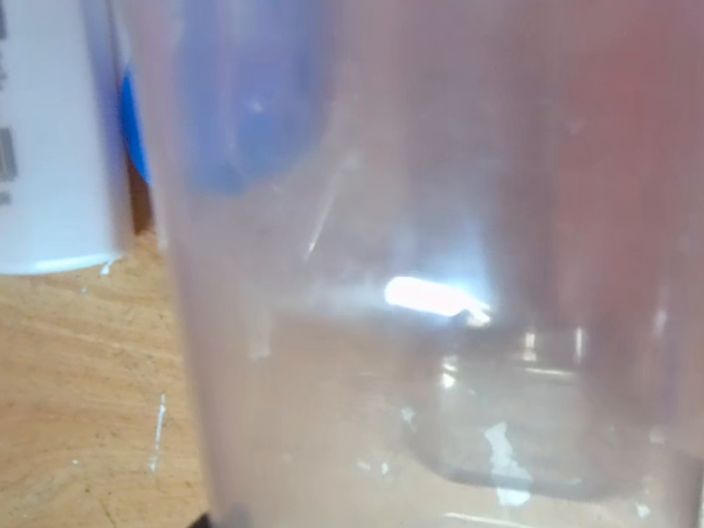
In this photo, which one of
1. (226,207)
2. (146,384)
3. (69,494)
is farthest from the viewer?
(69,494)

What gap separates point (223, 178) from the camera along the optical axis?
14.8 centimetres

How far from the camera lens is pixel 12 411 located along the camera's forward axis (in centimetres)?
19.9

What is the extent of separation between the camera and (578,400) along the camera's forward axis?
4.73 inches

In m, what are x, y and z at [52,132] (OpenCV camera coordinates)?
(-0.061, -0.027, 0.147)

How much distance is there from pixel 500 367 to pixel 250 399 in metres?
0.064

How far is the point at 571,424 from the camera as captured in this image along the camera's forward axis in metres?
0.122

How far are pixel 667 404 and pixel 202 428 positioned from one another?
0.116 metres

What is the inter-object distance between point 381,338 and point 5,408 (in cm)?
11.9

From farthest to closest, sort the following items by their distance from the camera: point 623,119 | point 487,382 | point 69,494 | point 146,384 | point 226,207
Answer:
point 69,494 → point 146,384 → point 226,207 → point 487,382 → point 623,119

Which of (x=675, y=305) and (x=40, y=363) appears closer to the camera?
(x=675, y=305)

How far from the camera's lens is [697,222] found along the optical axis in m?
0.101

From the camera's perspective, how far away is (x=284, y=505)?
0.527 ft

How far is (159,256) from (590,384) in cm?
10.9

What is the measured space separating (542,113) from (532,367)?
2.01 inches

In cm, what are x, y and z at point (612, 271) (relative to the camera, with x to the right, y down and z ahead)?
(5.3, 0.2, 11.1)

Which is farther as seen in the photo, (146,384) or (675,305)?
(146,384)

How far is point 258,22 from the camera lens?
13.6cm

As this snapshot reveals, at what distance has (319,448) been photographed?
152 mm

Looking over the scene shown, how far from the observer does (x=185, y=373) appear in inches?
6.61

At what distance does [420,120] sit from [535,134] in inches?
0.99

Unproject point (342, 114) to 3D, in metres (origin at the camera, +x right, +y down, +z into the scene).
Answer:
(-0.001, -0.031, 0.131)

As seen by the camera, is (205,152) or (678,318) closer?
(678,318)
